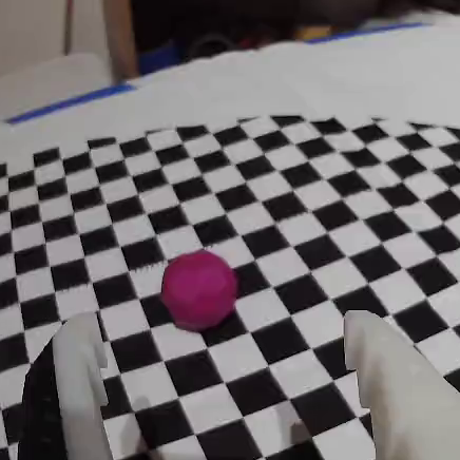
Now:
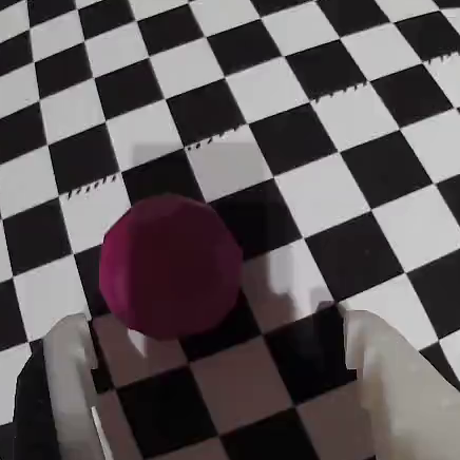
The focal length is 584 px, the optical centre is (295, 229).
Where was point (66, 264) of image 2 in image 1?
[135, 302]
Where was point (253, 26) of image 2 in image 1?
[242, 187]
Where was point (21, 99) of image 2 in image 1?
[99, 223]
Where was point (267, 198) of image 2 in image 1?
[252, 269]
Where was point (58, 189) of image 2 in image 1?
[128, 268]
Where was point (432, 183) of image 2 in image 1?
[346, 257]
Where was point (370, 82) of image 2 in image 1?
[311, 211]
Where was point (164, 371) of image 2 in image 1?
[192, 352]
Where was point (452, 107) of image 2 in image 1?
[359, 220]
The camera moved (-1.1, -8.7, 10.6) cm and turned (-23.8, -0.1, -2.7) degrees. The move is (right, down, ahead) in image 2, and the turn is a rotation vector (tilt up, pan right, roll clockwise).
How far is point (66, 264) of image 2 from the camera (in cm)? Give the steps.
Same point in image 1: (135, 302)
Lens distortion: too large to triangulate
Depth ≈ 14.9 cm
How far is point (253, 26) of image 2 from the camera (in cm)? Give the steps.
Same point in image 1: (242, 187)
Lens distortion: too large to triangulate
Depth ≈ 18.5 cm
